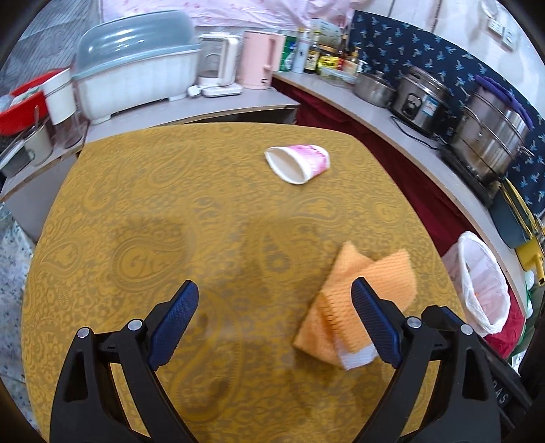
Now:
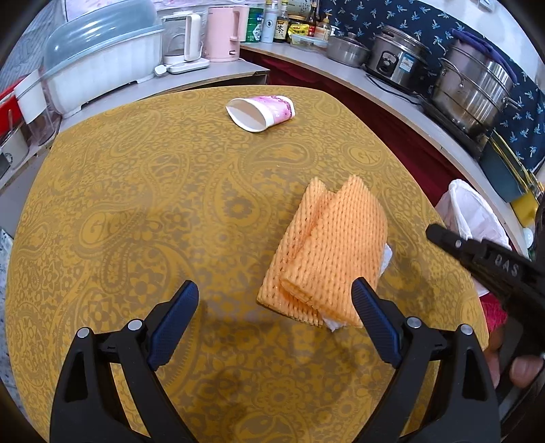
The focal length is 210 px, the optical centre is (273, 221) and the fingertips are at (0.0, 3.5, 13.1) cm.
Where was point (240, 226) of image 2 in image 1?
[280, 280]
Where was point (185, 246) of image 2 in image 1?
[229, 294]
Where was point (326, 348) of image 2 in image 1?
[342, 384]
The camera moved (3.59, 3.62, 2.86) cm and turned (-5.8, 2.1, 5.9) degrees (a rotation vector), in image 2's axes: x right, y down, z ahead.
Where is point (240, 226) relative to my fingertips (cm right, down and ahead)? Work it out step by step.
Match in image 1: (280, 280)
Lens distortion: small
With the camera's turn undone = (280, 280) rotated by (5.8, -2.1, -5.9) degrees = (277, 257)
Parallax in x = 277 - 240 = 37 px
Pixels from centre = 277 - 273 = 4 px
Depth = (focal length · move right - pixels from centre · move ahead) / parallax = (210 · 3.59 - 4 · 2.86) / 37 = (753.9 - 11.44) / 37 = 742.46 / 37 = 20.1 cm
Right of the camera = (x - centre x) · depth / focal length = (240 - 273) · 20.1 / 210 = -3.2 cm
Down from the camera = (y - centre y) · depth / focal length = (226 - 221) · 20.1 / 210 = 0.5 cm
From the fingertips = (right, down, depth) - fingertips = (-3.2, 0.5, 20.1) - (0.0, 3.5, 13.1) = (-3.2, -3.0, 7.0) cm
Between the fingers? no
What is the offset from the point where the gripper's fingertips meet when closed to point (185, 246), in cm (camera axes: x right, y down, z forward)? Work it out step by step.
Match in image 1: (229, 294)
Lens distortion: too large to triangulate
Depth by eye ≈ 17.8 cm
Right of the camera ≈ -8.0 cm
Down from the camera ≈ 2.3 cm
From the fingertips = (right, down, depth) - fingertips = (-8.0, 2.3, 17.8) - (0.0, 3.5, 13.1) = (-8.0, -1.2, 4.7) cm
Between the fingers? no
